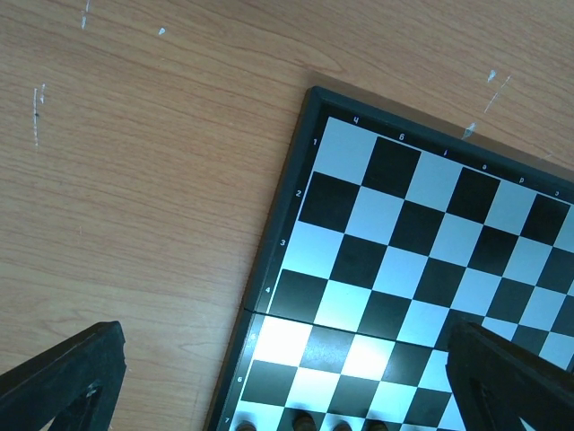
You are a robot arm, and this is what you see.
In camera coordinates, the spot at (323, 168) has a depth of 21.1 cm.
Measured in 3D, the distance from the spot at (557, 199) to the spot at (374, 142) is 14.6 cm.
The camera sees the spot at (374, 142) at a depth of 21.3 cm.
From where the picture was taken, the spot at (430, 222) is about 23.0 cm away.
